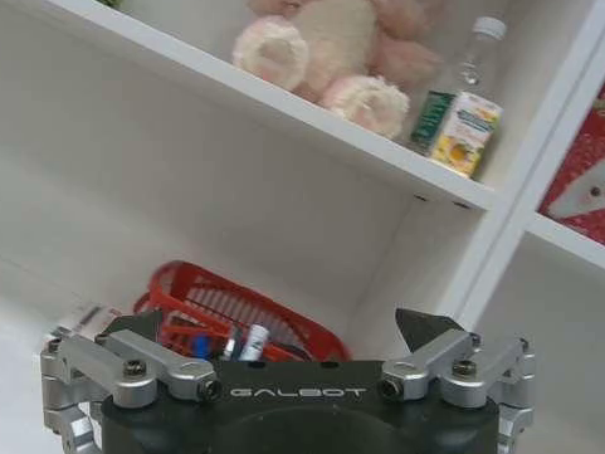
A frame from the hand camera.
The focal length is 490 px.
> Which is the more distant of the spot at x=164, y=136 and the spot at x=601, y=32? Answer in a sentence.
The spot at x=164, y=136 is farther.
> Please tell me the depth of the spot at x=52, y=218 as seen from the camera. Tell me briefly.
65.4 centimeters from the camera.
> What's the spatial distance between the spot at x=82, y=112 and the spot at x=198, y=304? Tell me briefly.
About 30.7 centimeters.
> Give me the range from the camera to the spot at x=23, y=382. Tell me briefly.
About 43.7 centimeters.
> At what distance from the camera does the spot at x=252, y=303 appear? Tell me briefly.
Depth: 67.5 centimeters.
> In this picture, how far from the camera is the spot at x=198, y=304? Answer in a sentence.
That's 66.4 centimeters.
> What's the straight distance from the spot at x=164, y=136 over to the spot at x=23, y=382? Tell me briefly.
Roughly 35.0 centimeters.
